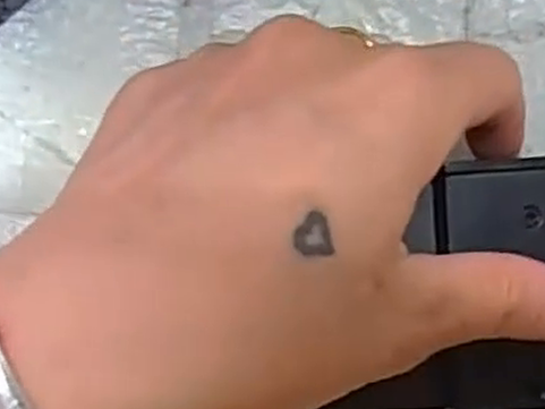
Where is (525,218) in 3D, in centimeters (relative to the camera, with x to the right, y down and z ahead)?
(5.8, 0.4, 20.0)

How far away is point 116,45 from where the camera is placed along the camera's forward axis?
0.767 feet

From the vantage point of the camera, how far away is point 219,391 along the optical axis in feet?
0.435

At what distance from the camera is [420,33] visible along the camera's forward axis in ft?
0.776

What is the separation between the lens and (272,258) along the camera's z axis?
13.7 cm

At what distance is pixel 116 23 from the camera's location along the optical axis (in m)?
0.234

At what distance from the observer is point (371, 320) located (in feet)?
0.497

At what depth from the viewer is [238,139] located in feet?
0.483

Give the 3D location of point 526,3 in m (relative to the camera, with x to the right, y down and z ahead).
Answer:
(0.068, -0.054, 0.239)

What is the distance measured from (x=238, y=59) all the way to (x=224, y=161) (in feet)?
0.098

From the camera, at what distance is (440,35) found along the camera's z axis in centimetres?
23.7

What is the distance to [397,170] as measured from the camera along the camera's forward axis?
153 mm

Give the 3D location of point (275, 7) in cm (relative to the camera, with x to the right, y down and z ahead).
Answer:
(0.0, -5.5, 23.6)
